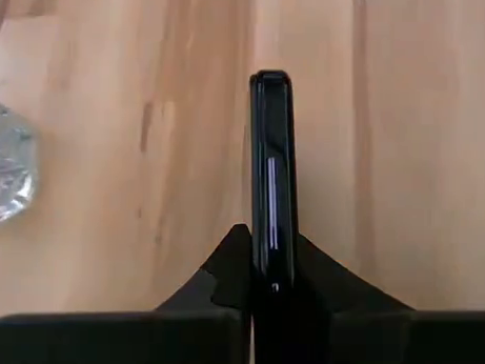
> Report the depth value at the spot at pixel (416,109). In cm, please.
I'd estimate 15.7 centimetres.
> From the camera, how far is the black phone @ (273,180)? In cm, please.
That's 7.7 centimetres.
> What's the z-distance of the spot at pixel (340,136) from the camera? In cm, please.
16.0 centimetres or so.
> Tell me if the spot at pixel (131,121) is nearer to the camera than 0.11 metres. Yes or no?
No
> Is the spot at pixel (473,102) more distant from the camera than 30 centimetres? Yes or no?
No
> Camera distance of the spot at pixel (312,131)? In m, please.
0.164 metres from the camera.
